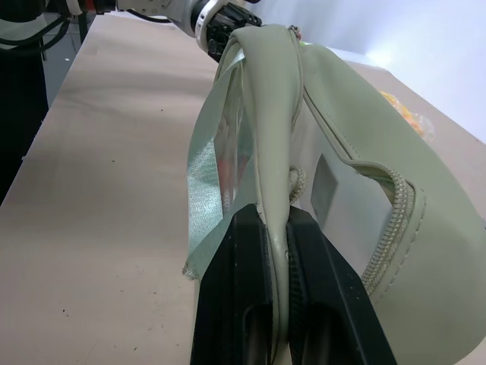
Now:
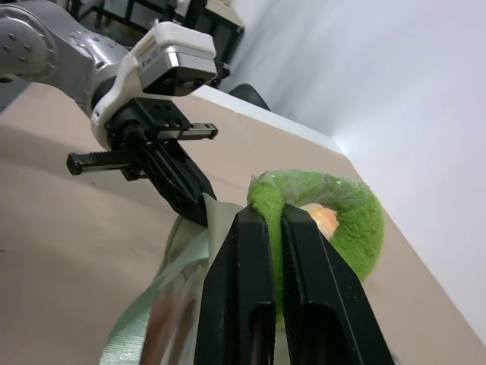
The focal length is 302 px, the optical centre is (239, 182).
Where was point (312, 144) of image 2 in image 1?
[347, 60]
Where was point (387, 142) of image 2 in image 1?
[429, 36]
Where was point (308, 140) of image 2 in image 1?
[342, 58]
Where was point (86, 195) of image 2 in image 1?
[157, 113]
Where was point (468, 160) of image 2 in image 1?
out of view
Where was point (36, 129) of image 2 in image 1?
[98, 73]
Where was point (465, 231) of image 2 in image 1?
out of view
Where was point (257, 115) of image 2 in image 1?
hidden
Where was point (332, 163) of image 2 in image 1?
[372, 73]
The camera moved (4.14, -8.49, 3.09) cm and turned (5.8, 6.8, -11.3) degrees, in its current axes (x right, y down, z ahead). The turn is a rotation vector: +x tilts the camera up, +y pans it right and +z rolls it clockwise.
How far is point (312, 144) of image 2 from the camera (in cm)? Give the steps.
Same point in image 1: (347, 60)
Lens distortion: small
Corrected for the turn = (347, 60) rotated by (-5.8, -6.8, 11.3) degrees = (323, 116)
Parallax in y = 116 - 144 = -28 px
Pixels from centre = 116 - 182 = -66 px
Depth = (focal length * move down - pixels from centre * move ahead) / parallax = (302 * (-8.49) - (-66) * 3.09) / (-28) = (-2563.98 - (-203.94)) / (-28) = -2360.04 / (-28) = 84.3 cm
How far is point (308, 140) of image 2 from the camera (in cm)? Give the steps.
Same point in image 1: (342, 58)
Lens distortion: small
Corrected for the turn = (342, 58) rotated by (-5.8, -6.8, 11.3) degrees = (319, 113)
Parallax in y = 113 - 140 = -27 px
Pixels from centre = 113 - 182 = -69 px
Depth = (focal length * move down - pixels from centre * move ahead) / parallax = (302 * (-8.49) - (-69) * 3.09) / (-27) = (-2563.98 - (-213.21)) / (-27) = -2350.77 / (-27) = 87.1 cm
